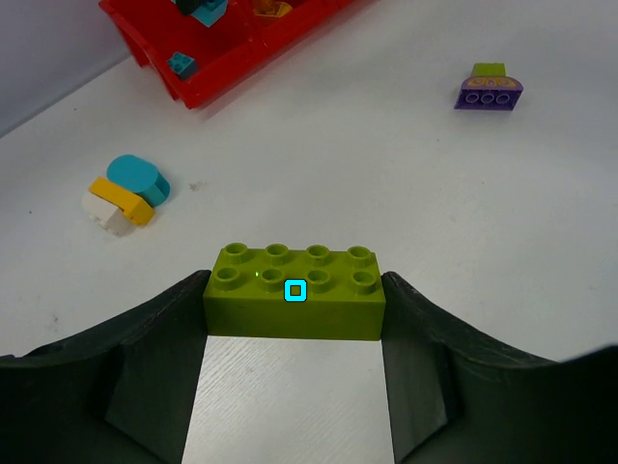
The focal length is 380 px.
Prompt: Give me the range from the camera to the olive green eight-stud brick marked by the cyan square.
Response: Approximately 5.1 inches

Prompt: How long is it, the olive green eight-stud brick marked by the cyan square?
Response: Approximately 2.4 inches

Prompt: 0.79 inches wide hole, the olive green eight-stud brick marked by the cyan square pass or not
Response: Nope

